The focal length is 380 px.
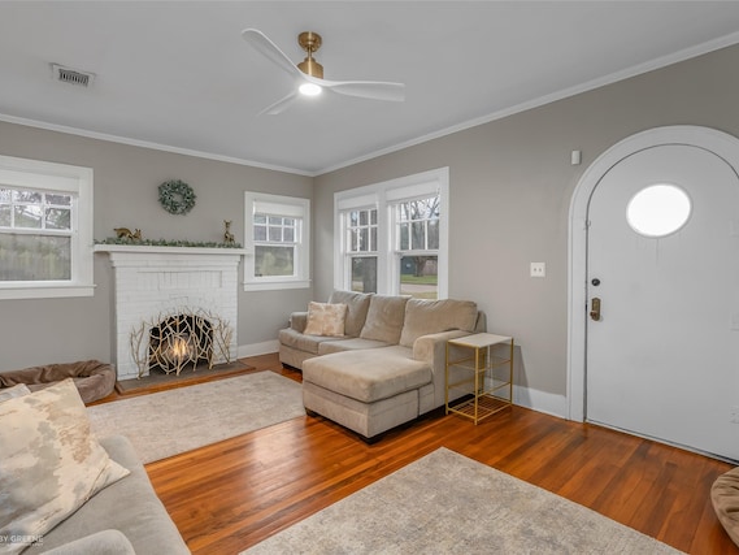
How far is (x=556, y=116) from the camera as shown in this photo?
3211 millimetres

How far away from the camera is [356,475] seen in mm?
2308

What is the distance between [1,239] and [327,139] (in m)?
3.40

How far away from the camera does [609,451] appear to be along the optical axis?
2.62 metres

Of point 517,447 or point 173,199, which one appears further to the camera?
point 173,199

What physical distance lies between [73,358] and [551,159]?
506 centimetres

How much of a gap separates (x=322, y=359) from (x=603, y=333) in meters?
2.22

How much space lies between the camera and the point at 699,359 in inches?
102

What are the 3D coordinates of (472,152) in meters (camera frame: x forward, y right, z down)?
(3.80, 1.01, -1.23)

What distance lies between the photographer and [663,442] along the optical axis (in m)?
2.72

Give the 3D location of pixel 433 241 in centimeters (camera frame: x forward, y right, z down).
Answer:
(435, 72, -41)

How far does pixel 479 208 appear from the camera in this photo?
3750mm

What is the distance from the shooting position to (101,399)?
3552mm

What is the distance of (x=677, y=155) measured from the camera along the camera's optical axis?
2637 millimetres

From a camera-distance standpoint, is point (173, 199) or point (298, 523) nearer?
point (298, 523)

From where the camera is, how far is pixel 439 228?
4146 mm

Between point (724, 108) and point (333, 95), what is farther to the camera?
point (333, 95)

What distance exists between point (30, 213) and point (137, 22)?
2.79 m

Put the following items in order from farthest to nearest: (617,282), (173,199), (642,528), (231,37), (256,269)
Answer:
(256,269)
(173,199)
(617,282)
(231,37)
(642,528)

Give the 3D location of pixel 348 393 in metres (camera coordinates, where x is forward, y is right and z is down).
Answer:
(2.76, -0.15, 0.84)

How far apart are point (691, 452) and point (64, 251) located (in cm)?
579

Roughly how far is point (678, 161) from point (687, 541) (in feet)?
7.44

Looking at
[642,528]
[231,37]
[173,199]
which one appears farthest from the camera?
[173,199]
